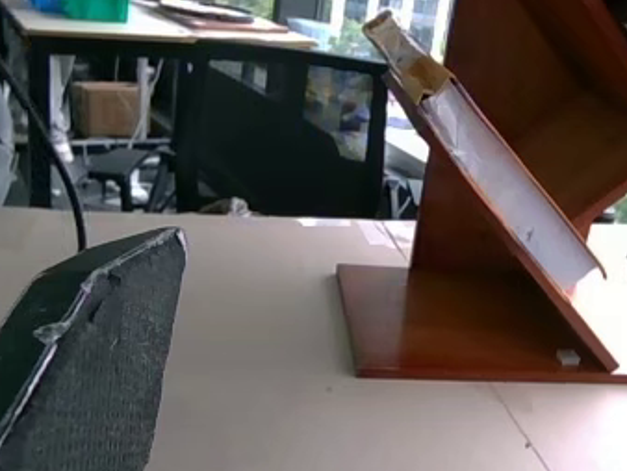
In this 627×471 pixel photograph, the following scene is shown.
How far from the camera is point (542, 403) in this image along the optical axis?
48.2 centimetres

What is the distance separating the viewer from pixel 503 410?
1.553 ft

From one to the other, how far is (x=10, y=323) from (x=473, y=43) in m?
0.538

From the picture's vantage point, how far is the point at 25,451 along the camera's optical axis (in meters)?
0.064

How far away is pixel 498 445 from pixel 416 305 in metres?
0.155

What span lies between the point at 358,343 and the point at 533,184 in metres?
0.172

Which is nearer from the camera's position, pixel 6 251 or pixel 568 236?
pixel 568 236

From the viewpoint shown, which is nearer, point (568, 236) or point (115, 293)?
point (115, 293)

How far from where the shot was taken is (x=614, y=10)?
41.9 centimetres

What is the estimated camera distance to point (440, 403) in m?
0.478

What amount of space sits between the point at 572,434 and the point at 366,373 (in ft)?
0.447

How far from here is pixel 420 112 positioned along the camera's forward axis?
1.339 ft

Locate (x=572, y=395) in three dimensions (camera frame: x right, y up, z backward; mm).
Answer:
(176, -109, -492)

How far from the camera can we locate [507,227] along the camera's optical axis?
1.429ft

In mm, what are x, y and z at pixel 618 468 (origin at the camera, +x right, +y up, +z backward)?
(179, -136, -426)

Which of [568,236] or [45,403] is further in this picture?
[568,236]

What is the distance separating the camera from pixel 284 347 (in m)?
0.528
